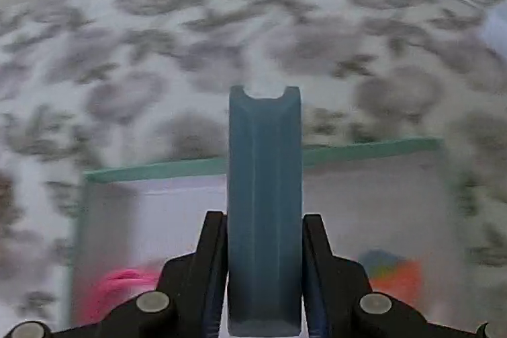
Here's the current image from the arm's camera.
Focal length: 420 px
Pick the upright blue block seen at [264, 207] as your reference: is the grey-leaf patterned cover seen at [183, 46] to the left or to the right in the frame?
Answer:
left
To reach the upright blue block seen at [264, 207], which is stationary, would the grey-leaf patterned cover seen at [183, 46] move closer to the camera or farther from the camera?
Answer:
closer
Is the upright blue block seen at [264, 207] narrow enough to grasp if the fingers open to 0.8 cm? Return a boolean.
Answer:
false
